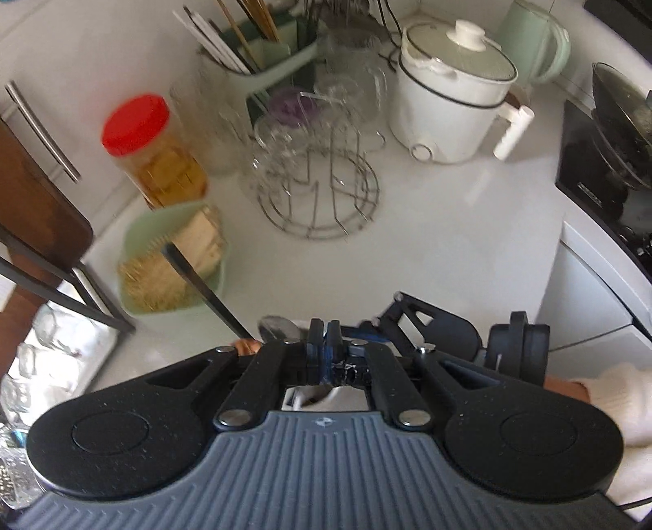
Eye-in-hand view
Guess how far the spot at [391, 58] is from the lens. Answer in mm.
approximately 583 mm
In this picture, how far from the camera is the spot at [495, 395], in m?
approximately 0.062 m
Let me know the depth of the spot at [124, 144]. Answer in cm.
approximately 27.1 cm
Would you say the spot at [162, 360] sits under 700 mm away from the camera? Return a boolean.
true
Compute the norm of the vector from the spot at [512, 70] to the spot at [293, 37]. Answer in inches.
approximately 13.0 in
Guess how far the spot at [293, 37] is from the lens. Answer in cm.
approximately 37.8 cm
